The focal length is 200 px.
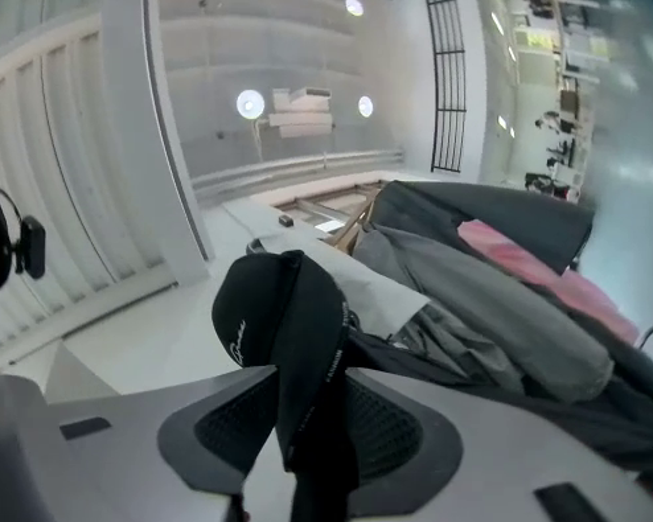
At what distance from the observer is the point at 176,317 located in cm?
96.2

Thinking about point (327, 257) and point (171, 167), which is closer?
point (327, 257)

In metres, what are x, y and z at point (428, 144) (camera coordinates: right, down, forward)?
(2.708, -3.061, 4.626)

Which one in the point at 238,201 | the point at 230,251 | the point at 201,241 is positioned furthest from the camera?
the point at 238,201

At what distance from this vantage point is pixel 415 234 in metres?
0.405

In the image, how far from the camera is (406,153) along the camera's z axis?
17.205 ft

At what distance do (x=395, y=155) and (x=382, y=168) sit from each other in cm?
70.0

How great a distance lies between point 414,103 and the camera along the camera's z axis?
4.348 metres

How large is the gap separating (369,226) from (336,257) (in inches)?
6.61

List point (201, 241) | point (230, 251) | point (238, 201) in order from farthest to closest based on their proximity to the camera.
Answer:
point (238, 201) > point (230, 251) > point (201, 241)

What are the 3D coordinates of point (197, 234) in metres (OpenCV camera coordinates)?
(-0.987, -0.216, 1.358)

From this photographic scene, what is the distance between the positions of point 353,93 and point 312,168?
103.15 inches

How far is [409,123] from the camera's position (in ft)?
15.553

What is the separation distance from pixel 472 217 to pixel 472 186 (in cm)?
7.2

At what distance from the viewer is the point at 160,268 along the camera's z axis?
1225 millimetres

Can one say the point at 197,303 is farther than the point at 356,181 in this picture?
No

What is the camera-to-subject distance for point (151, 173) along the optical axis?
0.847 metres

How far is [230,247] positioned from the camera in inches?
66.20

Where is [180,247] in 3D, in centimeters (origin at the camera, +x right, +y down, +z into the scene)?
(-95.2, -9.9, 111.7)

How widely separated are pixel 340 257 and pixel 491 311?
24.8cm

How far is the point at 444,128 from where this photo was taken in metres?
4.125

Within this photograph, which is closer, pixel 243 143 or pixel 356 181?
pixel 243 143

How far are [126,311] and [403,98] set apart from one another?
6.828 metres
